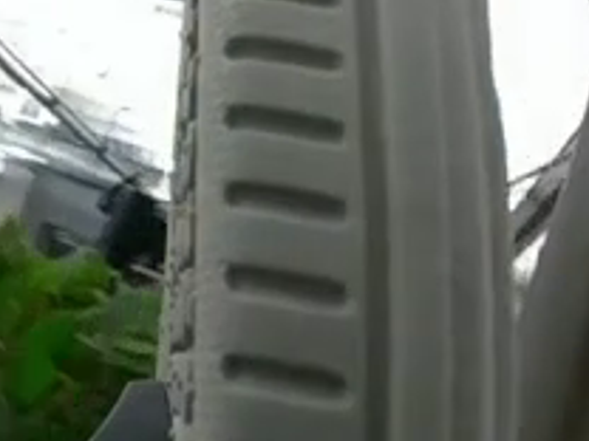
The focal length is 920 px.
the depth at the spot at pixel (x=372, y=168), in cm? 6.5 centimeters.
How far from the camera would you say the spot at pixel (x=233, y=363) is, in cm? 6.2 centimeters.
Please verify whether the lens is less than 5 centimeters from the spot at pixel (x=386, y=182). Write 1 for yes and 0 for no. 0
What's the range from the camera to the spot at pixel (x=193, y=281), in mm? 64 millimeters.
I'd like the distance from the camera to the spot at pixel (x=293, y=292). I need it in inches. 2.5 inches.
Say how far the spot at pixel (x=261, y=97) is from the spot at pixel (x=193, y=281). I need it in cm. 1.4 centimeters.
